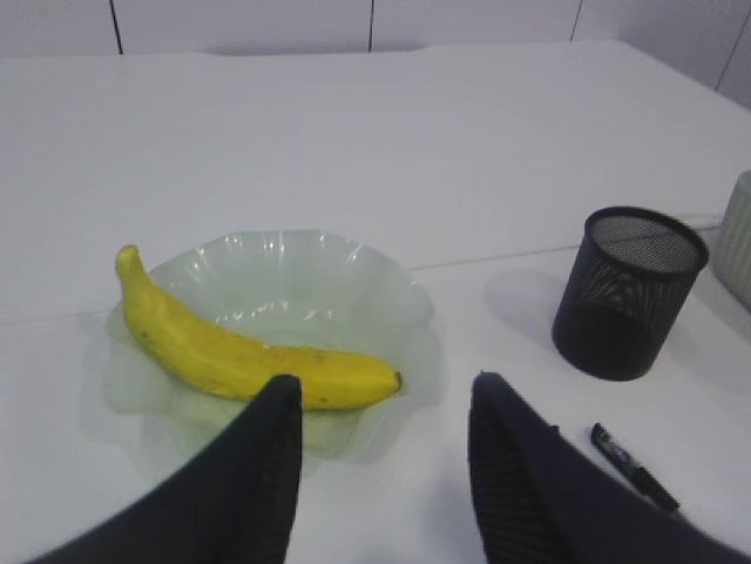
### What's the overall length of the pen holder at (628, 295) in cm? Roughly is fine. Digits only.
13

### distance camera the pen holder at (628, 295)
Measure in cm. Roughly is fine. Digits only.
40

